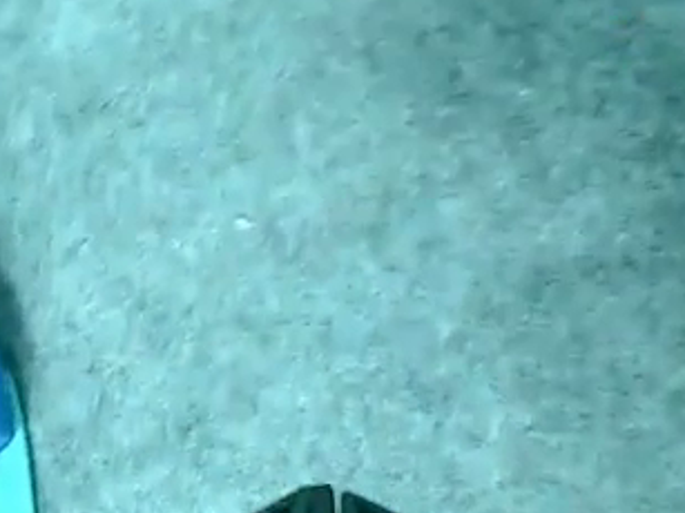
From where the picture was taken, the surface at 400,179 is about eighteen centimetres away.
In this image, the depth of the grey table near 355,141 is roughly eighteen centimetres.
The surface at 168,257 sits nineteen centimetres from the camera.
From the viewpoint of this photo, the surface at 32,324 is nineteen centimetres away.
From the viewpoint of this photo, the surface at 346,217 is eighteen centimetres away.
